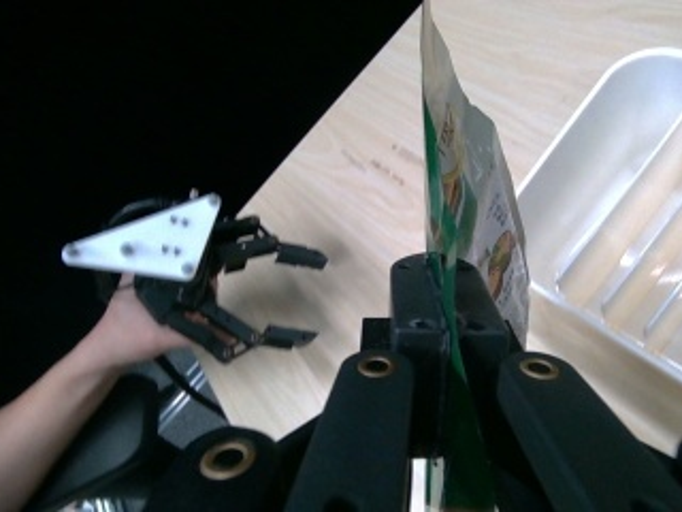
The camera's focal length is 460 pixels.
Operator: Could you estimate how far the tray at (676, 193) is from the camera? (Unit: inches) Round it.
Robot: 11 in.
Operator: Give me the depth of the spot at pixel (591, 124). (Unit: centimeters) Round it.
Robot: 26 cm.
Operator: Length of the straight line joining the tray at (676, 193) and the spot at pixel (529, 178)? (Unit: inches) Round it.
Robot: 4 in.
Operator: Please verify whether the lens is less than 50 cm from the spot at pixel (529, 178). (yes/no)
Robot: Yes.
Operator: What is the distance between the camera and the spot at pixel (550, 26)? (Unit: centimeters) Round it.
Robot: 39 cm.
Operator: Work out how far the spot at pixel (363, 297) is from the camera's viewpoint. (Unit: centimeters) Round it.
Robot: 39 cm.
